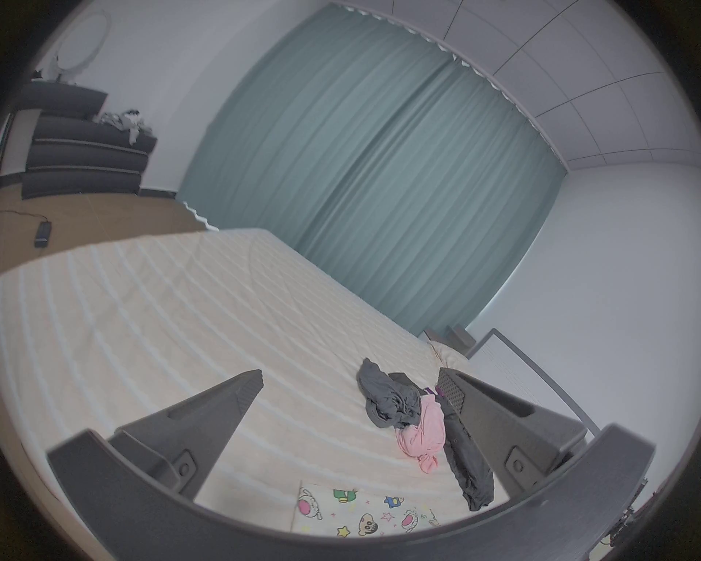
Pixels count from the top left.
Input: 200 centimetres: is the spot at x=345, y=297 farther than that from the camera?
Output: Nope.
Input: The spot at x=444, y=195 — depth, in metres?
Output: The camera is 1.399 metres from the spot at x=444, y=195.
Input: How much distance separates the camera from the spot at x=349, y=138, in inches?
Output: Somewhere near 52.2 inches.
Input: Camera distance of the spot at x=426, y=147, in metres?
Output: 1.299 metres.
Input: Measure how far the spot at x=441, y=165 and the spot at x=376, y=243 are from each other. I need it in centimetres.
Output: About 86.8 centimetres, straight-line.
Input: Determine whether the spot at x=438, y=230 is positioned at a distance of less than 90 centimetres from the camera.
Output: Nope.
